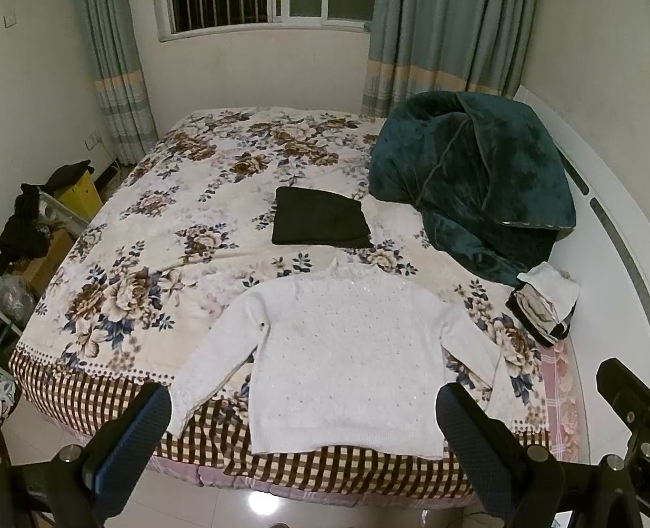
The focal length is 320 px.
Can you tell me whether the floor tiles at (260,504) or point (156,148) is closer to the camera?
floor tiles at (260,504)
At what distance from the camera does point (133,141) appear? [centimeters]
202.0
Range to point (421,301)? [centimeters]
92.0
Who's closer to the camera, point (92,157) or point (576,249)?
point (576,249)
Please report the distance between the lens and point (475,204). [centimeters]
106.2
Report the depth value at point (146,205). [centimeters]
113.2
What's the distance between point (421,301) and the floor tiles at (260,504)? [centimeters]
87.6
